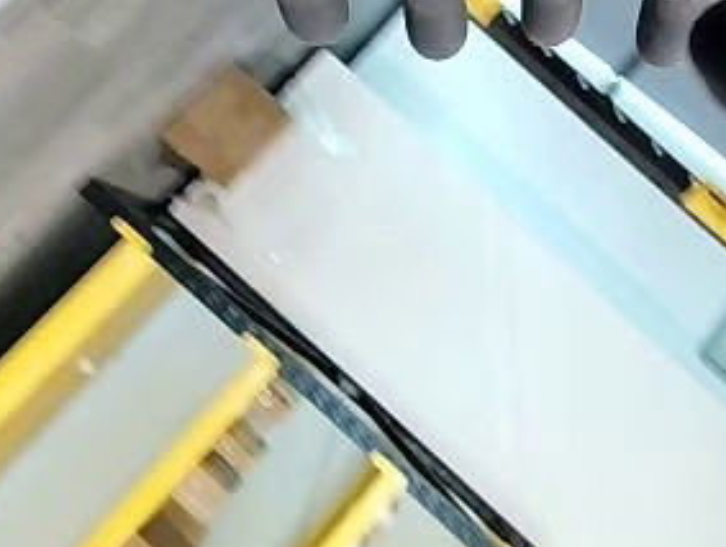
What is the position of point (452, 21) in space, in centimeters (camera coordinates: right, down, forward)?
(2.0, -5.7, 17.7)

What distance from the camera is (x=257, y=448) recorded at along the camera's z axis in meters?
1.722

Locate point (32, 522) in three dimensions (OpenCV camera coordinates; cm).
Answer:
(-66.1, 50.1, 181.4)

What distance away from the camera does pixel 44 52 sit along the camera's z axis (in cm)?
129.8

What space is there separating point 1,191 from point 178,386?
59.2 centimetres

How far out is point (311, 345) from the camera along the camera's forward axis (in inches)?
72.42

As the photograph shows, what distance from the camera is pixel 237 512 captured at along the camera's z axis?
1775mm

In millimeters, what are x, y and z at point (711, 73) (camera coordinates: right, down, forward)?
(30, -17, 66)

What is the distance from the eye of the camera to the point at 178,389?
185.9 cm

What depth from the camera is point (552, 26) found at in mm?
174

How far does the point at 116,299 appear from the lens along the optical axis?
5.438ft

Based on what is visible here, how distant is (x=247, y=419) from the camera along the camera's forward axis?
1.731m

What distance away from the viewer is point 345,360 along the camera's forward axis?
185.4 centimetres
